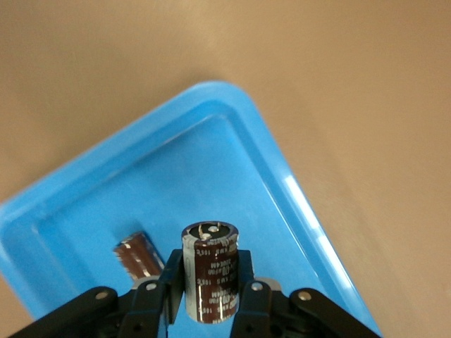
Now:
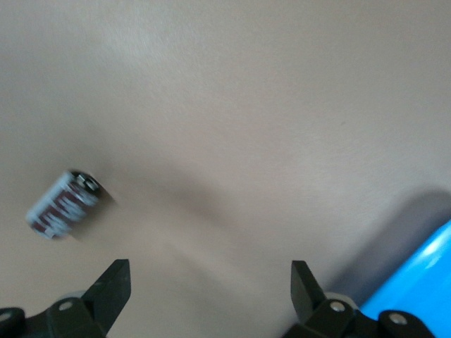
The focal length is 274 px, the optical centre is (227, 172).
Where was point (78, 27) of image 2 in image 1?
out of view
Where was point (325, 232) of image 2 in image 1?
[107, 81]
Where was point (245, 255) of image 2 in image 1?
[31, 77]
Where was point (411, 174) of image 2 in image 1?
[198, 54]
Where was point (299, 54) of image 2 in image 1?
out of view
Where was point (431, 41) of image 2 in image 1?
out of view
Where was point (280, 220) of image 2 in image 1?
[70, 55]
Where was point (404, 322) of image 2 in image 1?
on the gripper
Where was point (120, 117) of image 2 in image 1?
out of view
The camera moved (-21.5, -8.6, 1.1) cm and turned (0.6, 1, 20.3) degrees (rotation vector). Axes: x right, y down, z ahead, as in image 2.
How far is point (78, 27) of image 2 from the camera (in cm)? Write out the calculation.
Match in image 1: out of view, so can't triangulate
Depth by eye ≈ 20.2 cm
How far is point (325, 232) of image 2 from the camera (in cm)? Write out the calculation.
Match in image 1: (107, 81)
Lens distortion: small
Without the rotation = (107, 81) rotated by (-0.6, -1, -20.3) degrees = (78, 132)
Shift in x = 78 - 325 = -247 px
Pixels from centre = 78 - 227 = -149 px
Depth = (focal length · move right - pixels from centre · move ahead) / shift = (274 · (-21.5) - (-149) · 1.1) / (-247) = (-5891 - (-163.9)) / (-247) = -5727.1 / (-247) = 23.2 cm
